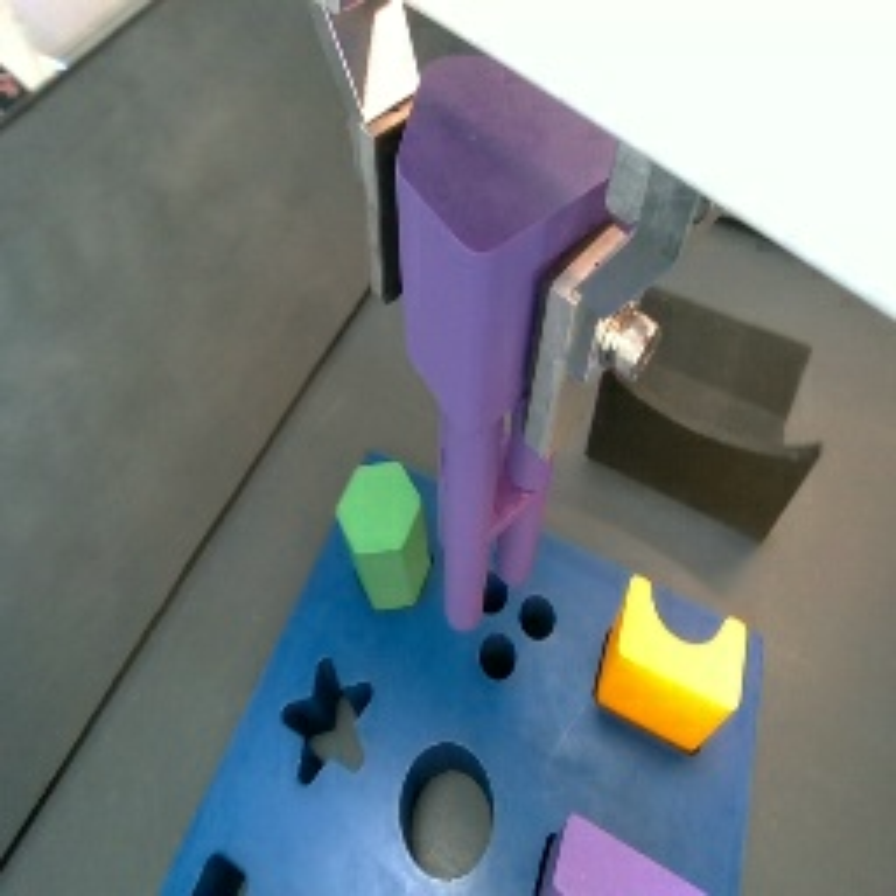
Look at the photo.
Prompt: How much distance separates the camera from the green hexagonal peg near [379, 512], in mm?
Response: 259 millimetres

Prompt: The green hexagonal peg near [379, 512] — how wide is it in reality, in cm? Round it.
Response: 4 centimetres

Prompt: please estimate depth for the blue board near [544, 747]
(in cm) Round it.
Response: 26 centimetres

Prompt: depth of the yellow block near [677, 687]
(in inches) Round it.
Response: 9 inches

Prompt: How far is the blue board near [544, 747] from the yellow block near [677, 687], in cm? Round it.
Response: 7 centimetres

